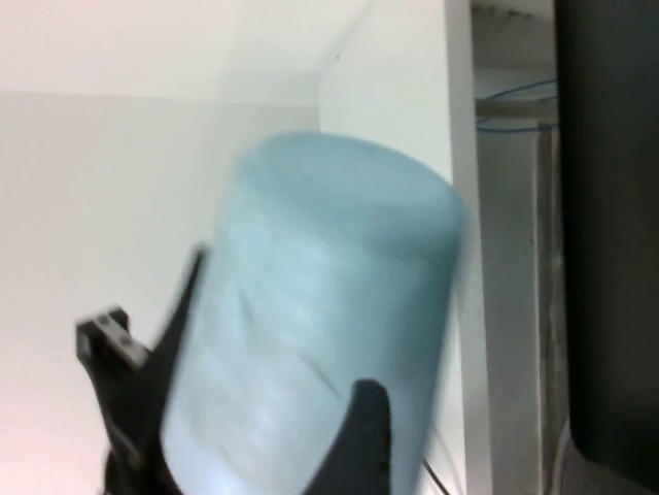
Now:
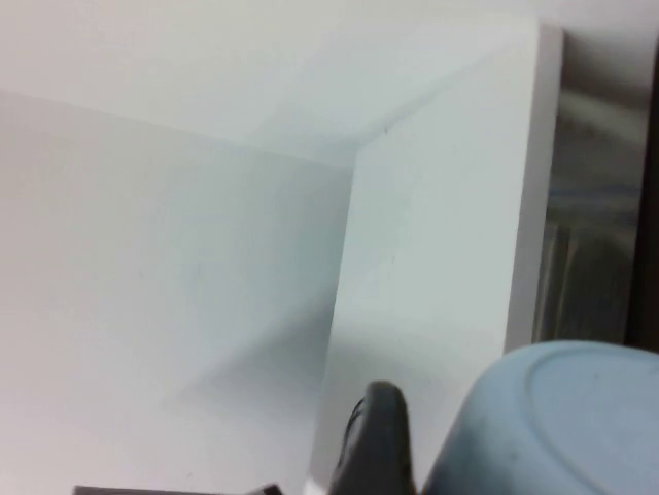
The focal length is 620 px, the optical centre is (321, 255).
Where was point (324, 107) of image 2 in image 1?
[270, 43]
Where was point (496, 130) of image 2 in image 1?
[424, 31]
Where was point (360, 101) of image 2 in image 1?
[301, 30]
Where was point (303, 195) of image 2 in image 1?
[275, 136]
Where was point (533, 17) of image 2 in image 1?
out of view
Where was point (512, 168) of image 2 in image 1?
[441, 64]
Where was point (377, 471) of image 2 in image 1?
on the gripper
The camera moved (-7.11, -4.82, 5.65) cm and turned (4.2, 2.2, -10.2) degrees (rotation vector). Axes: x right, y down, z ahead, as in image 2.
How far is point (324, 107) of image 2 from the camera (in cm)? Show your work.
In image 1: (270, 43)
Lens distortion: small
Corrected for the turn = (270, 43) rotated by (-4.2, -2.2, 10.2) degrees = (281, 84)
Disparity in x = 281 - 324 = -43 px
Pixels from centre = 281 - 321 = -40 px
Depth = (focal length * move right - pixels from centre * move ahead) / disparity = (620 * (-7.11) - (-40) * 5.65) / (-43) = (-4408.2 - (-226)) / (-43) = -4182.2 / (-43) = 97.3 cm
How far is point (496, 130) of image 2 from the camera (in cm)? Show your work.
In image 1: (424, 31)
Lens distortion: small
Corrected for the turn = (424, 31) rotated by (-4.2, -2.2, 10.2) degrees = (431, 101)
Disparity in x = 431 - 496 = -65 px
Pixels from centre = 431 - 321 = 110 px
Depth = (focal length * move right - pixels from centre * move ahead) / disparity = (620 * (-7.11) - 110 * 5.65) / (-65) = (-4408.2 - 621.5) / (-65) = -5029.7 / (-65) = 77.4 cm
